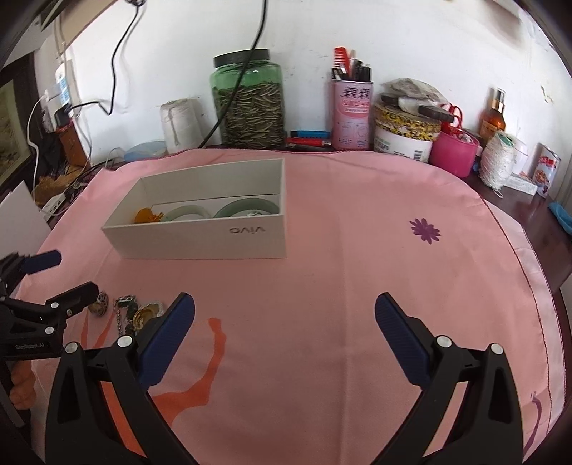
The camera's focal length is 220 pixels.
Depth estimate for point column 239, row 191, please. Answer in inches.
9.7 in

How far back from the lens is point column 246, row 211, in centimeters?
23.1 cm

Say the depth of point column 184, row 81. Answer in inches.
12.3 in

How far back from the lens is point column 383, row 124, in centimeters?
25.7 cm

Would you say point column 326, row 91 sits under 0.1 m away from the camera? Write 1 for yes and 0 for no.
0

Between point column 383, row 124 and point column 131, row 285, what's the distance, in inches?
14.1 in

